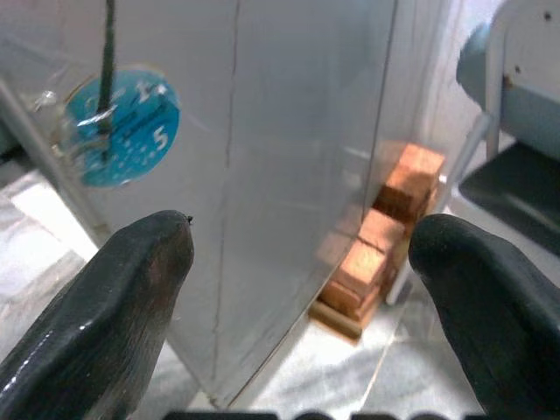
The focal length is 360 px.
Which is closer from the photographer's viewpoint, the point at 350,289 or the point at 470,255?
the point at 470,255

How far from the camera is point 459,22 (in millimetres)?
774

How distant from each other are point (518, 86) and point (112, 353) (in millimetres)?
580

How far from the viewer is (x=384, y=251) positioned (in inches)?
30.30

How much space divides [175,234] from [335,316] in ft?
2.557

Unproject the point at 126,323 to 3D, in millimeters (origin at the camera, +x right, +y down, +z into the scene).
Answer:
(-27, 20, 63)

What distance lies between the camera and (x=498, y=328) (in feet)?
0.219

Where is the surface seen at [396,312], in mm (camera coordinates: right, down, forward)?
(282, 248, 860)

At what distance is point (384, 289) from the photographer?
842mm

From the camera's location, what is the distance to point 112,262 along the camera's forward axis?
0.221ft

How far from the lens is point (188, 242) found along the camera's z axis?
9.8cm

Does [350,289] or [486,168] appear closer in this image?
[486,168]

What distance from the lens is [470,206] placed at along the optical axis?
0.571 m

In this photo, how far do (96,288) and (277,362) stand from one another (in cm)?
80.7

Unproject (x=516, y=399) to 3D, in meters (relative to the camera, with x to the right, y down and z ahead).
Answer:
(0.042, 0.033, 0.062)

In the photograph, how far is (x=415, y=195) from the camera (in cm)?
85.2

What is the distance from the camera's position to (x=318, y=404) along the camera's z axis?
0.734m

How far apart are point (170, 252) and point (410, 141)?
983 mm

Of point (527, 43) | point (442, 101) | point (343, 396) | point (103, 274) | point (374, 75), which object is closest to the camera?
point (103, 274)

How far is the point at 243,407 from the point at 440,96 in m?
0.853

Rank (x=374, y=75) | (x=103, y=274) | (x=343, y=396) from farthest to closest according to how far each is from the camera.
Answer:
(x=343, y=396)
(x=374, y=75)
(x=103, y=274)

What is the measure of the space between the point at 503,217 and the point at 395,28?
32.3cm

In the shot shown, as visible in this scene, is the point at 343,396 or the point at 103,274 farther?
the point at 343,396
